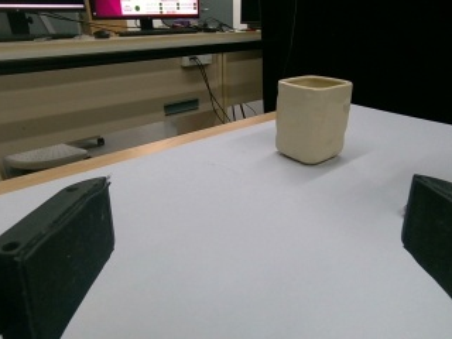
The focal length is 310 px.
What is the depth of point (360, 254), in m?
0.269
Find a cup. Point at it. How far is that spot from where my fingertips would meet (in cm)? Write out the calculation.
Where the fingertips would meet: pixel (251, 189), depth ≈ 11.4 cm
Cup: pixel (314, 117), depth ≈ 39.8 cm
Forward = object depth − fingertip depth = 39.8 − 11.4 = 28.4 cm
Right of the fingertips ≈ 10.6 cm
Down from the fingertips ≈ -7.5 cm
Distance = √(forward² + right² + down²) = √(28.4² + 10.6² + (-7.5)²) = 31.2 cm
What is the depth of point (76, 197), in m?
0.077
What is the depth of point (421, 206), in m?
0.084
